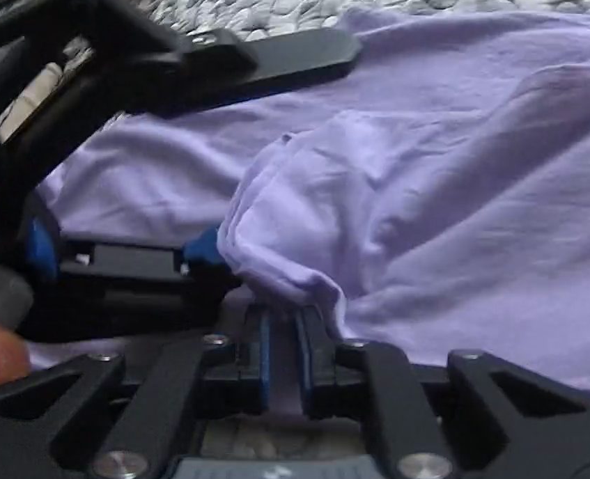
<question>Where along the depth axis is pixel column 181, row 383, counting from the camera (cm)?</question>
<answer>8 cm.</answer>
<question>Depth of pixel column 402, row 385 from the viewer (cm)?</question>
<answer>8 cm.</answer>
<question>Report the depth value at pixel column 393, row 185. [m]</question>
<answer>0.16 m.</answer>
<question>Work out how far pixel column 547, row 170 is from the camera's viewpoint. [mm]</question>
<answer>139 mm.</answer>
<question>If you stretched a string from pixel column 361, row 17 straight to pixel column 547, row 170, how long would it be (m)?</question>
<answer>0.12 m.</answer>
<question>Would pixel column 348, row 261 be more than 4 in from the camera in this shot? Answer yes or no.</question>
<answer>Yes.</answer>
